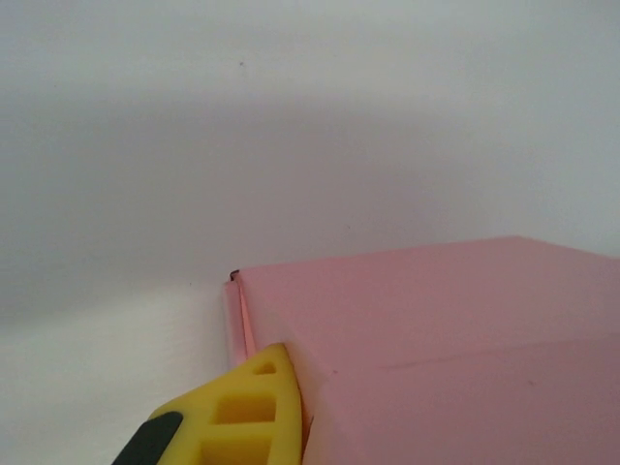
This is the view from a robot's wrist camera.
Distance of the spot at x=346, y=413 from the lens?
6 cm
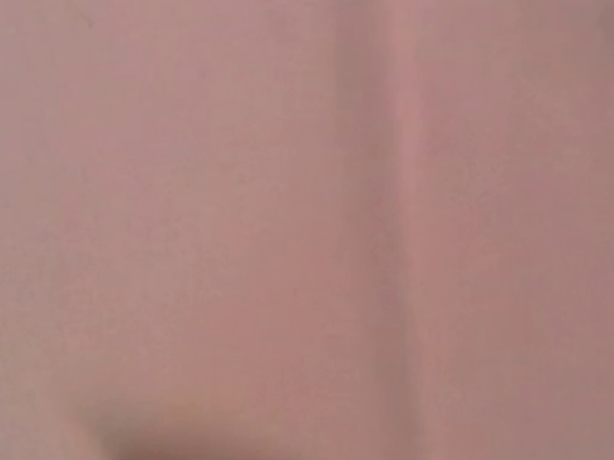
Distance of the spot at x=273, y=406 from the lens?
8 cm
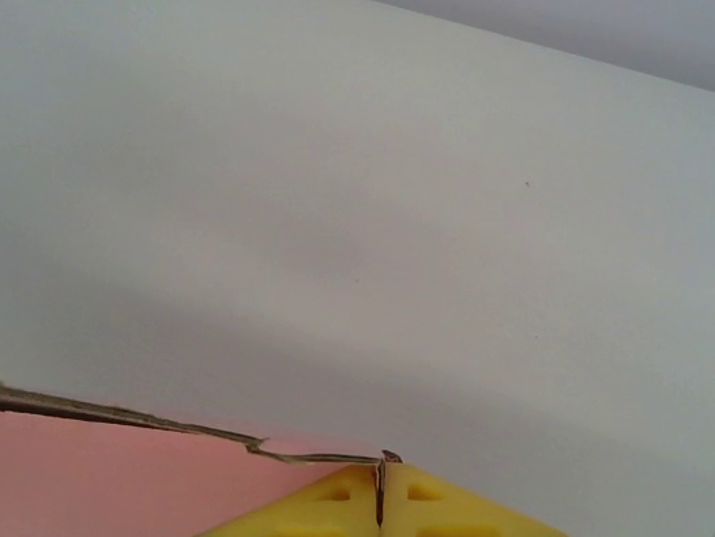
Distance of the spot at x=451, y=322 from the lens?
26 cm
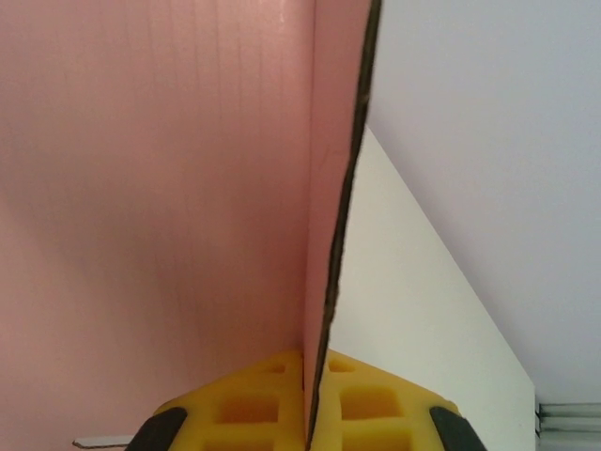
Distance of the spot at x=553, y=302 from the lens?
46 cm
